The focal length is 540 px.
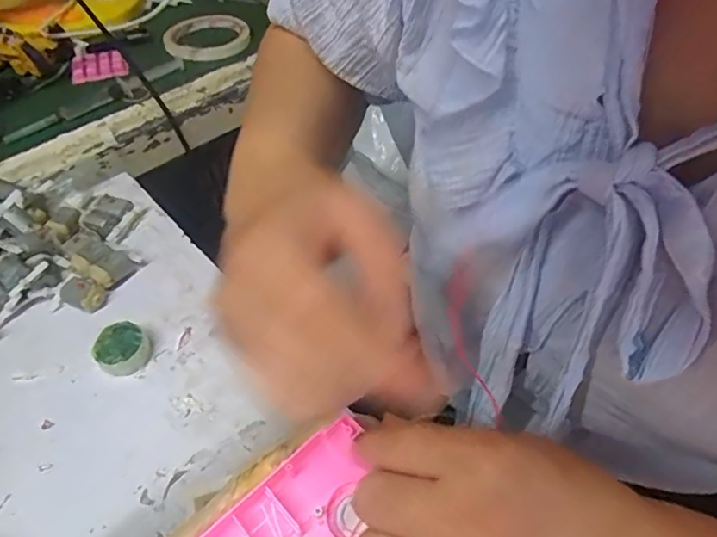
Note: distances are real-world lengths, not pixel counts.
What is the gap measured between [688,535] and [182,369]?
289 millimetres

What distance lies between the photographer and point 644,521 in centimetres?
21.3

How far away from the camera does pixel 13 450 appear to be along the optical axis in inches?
12.79

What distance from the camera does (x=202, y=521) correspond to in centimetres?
25.9

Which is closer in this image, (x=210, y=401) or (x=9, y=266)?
(x=210, y=401)

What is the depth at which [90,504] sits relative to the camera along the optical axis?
1.004ft

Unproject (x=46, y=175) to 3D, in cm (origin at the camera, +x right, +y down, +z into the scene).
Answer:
(-27.2, -8.1, 47.3)

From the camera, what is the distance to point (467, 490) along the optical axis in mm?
202

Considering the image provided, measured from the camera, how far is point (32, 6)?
662 millimetres

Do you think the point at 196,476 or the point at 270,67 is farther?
the point at 270,67

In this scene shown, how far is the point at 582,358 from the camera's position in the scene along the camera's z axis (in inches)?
9.36

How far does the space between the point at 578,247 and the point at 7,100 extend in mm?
592

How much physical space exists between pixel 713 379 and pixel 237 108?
0.495 meters

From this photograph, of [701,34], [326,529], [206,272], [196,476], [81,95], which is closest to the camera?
[701,34]

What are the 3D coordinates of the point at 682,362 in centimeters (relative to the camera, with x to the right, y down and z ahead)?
(13.0, 3.8, 21.8)

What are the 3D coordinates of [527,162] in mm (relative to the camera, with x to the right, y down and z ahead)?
(73, -46, 230)

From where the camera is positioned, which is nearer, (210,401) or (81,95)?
(210,401)

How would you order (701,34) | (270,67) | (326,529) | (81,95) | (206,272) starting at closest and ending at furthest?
1. (701,34)
2. (326,529)
3. (270,67)
4. (206,272)
5. (81,95)

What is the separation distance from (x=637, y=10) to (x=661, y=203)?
0.067m

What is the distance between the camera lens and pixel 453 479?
20.6 cm

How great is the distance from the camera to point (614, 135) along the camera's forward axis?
0.194 m

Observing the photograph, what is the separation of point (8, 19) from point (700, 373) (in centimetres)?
77.9

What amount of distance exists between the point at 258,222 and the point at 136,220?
0.283 metres
